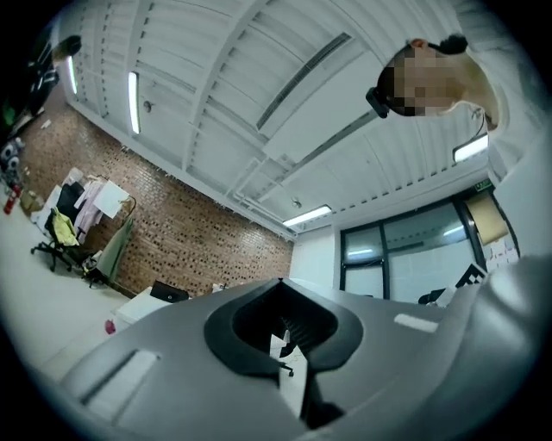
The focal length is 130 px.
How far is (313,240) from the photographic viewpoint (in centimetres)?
326.1

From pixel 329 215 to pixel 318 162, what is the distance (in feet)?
5.471

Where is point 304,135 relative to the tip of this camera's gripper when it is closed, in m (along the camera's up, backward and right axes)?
(1.002, -1.240, 0.312)

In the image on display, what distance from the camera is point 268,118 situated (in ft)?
4.057

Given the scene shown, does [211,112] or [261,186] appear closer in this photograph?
[211,112]

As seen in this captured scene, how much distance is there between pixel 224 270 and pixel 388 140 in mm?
3526

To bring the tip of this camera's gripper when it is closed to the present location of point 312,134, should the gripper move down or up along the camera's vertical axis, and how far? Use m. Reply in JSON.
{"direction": "up", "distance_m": 1.003}

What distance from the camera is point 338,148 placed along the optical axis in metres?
1.531

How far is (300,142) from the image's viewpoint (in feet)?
4.705

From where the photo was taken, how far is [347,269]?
253.1 cm

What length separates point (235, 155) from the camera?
2.136m

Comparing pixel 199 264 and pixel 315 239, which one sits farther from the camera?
pixel 315 239

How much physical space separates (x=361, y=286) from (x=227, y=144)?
11.900 ft

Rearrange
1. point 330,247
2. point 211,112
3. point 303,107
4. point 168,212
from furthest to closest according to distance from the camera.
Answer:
point 330,247 → point 168,212 → point 211,112 → point 303,107

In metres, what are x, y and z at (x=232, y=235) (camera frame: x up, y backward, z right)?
(-0.410, -2.745, -0.983)

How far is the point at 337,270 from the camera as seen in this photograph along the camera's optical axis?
2.494 metres

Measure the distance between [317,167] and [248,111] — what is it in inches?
52.59

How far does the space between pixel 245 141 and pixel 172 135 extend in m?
1.565

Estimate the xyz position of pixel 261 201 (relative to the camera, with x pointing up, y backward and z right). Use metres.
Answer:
(0.348, -2.806, -0.339)

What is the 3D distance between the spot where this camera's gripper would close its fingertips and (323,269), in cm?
292.0

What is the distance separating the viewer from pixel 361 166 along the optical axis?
1.767 meters

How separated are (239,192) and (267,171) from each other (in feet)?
2.417

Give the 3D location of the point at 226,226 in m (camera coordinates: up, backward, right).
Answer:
(-0.219, -2.725, -1.112)

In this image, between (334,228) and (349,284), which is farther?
(334,228)

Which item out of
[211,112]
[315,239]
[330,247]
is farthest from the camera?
[315,239]

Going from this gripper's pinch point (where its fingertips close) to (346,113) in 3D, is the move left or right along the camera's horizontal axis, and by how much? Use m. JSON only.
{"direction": "right", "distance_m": 0.703}

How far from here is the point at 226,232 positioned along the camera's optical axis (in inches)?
105.46
